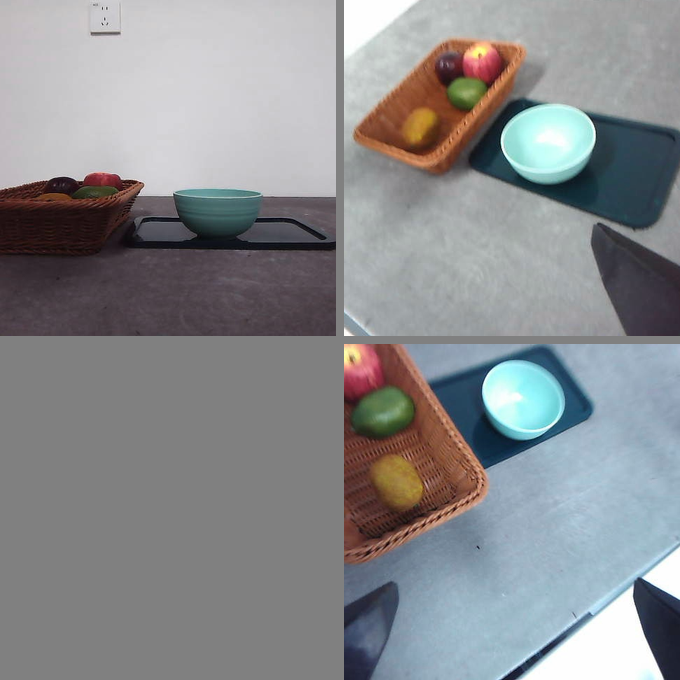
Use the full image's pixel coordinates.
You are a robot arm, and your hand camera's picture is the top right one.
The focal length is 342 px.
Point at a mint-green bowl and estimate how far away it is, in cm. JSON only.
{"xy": [548, 143], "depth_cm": 49.7}
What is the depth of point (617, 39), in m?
0.637
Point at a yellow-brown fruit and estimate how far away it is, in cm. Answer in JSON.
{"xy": [420, 127], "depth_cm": 54.2}
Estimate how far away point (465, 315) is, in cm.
38.1
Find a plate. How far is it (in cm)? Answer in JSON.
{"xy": [642, 169], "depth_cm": 44.0}
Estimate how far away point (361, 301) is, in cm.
42.7
